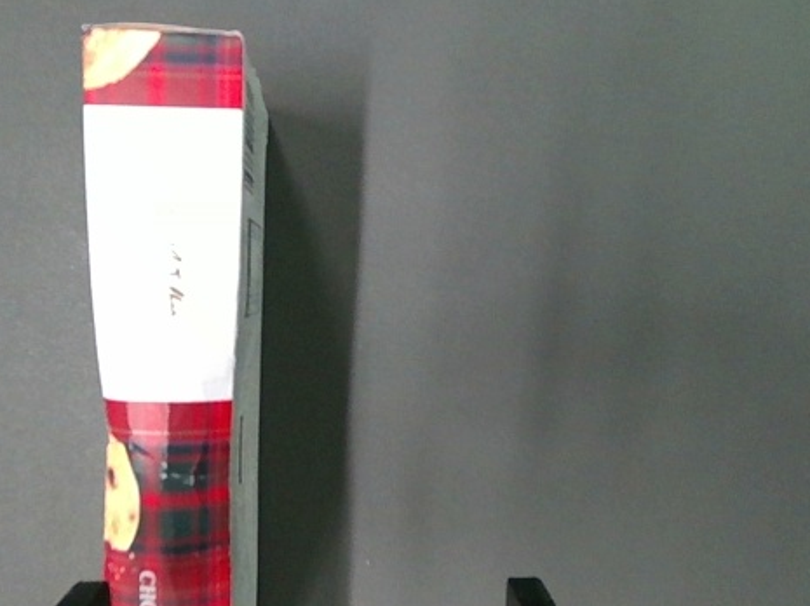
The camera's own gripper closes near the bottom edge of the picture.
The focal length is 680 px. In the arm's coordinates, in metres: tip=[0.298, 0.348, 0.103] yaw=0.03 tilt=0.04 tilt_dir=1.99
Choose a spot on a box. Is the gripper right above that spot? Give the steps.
Box: pixel (175, 389)
Going straight down, the gripper lands at: (325, 466)
Offset right in the image: about -0.033 m
Offset up in the image: about 0.045 m
Image right, in the arm's axes = (cos(yaw), sin(yaw)) = (cos(0.03), sin(0.03)) = (1.000, 0.030)
Image up, in the arm's axes = (-sin(yaw), cos(yaw)) = (-0.030, 1.000)
Move = offset right * image right + offset up * image up = -0.033 * (1.000, 0.030) + 0.045 * (-0.030, 1.000) = (-0.034, 0.044) m
New position = tip + move = (0.298, 0.348) + (-0.034, 0.044) = (0.264, 0.392) m
Length of the move = sqrt((-0.034)^2 + 0.044^2) = 0.056 m
Lined up (within 0.02 m)? 0.056 >= 0.02, so no
